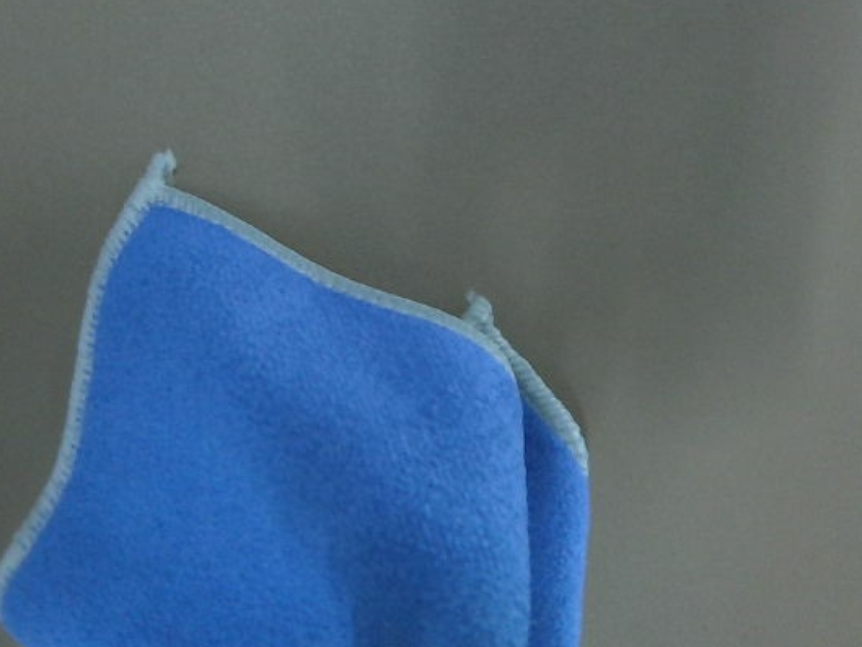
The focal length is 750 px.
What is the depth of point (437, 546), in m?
0.16
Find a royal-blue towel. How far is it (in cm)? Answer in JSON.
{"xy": [321, 471], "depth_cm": 17.6}
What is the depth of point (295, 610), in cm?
17.7
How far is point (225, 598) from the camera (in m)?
0.18
